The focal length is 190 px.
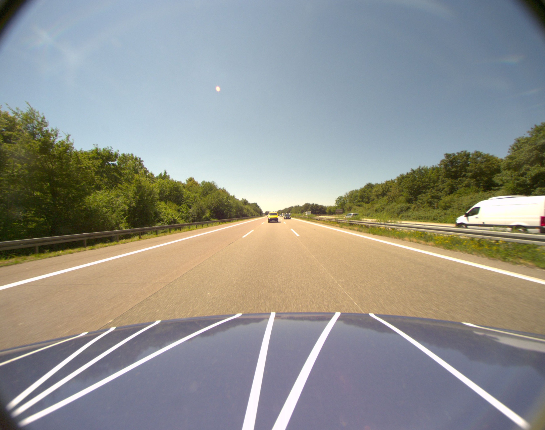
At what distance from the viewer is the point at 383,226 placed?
13977 millimetres

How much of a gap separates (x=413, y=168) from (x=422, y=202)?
9488mm

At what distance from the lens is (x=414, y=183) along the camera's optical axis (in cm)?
4537

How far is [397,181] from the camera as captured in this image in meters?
60.4

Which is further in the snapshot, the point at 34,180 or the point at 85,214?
the point at 85,214

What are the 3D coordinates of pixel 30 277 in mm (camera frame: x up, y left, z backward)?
(-1744, 6967, -5485)

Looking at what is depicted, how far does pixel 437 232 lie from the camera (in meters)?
9.29

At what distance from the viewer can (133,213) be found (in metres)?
18.8

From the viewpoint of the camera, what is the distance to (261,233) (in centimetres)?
1635

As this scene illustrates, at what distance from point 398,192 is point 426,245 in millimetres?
58187

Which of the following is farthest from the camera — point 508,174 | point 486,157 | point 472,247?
point 486,157

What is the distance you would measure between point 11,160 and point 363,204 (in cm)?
7642

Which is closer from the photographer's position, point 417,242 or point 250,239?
point 417,242

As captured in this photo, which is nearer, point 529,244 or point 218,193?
point 529,244

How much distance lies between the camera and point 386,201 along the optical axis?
186 ft

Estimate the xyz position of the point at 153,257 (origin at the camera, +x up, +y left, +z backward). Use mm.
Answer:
(-1664, 4984, -7970)

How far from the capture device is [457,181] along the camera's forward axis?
37.3 m

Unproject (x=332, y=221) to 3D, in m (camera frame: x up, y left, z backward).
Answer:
(-0.63, -8.23, -26.67)

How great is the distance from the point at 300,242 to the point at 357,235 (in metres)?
4.90

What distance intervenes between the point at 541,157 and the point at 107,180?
53410 mm

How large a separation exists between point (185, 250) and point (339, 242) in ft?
26.3

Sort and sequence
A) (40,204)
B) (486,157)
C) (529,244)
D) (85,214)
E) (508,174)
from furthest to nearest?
(486,157) > (508,174) > (85,214) > (40,204) > (529,244)

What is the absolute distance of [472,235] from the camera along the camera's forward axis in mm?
7534
